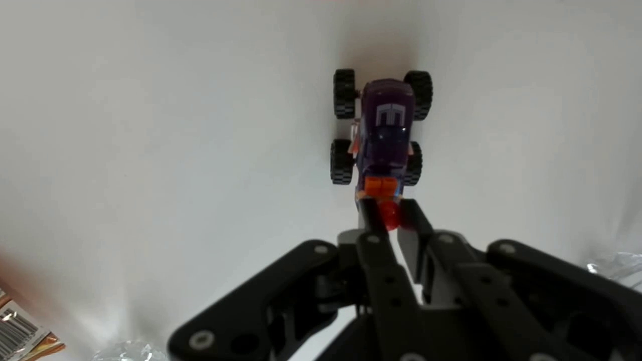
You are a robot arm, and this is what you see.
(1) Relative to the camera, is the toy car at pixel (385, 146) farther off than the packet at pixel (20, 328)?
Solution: No.
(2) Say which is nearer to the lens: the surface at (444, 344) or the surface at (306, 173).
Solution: That would be the surface at (444, 344).
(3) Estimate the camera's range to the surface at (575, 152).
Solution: 238 mm.
